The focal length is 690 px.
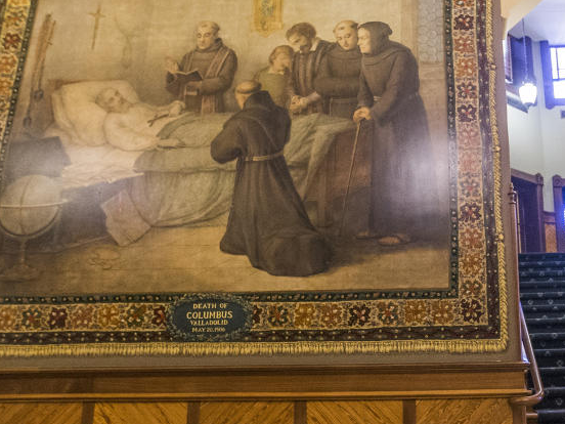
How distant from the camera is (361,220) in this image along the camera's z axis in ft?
14.7

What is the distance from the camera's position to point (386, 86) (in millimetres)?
4653

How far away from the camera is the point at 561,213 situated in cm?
1121

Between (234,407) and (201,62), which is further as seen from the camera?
(201,62)

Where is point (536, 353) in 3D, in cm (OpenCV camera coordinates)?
(211, 118, 559)

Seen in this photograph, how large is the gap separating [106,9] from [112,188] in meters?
1.42

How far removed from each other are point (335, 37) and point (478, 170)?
1394 millimetres

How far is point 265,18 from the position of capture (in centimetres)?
501

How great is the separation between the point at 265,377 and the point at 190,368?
46 cm

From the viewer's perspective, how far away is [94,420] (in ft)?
14.2

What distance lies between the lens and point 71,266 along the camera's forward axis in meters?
4.75

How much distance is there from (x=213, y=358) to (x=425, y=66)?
238 cm

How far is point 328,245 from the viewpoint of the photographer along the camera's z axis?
448cm

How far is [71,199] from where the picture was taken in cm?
490

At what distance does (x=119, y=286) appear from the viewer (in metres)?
4.63

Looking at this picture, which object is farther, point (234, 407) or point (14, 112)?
point (14, 112)

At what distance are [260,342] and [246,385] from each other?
27 centimetres

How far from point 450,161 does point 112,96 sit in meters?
2.44

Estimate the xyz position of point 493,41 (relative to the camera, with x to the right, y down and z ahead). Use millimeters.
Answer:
(1465, -1185, 4645)

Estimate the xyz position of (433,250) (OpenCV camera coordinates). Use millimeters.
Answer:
(960, 245, 4327)
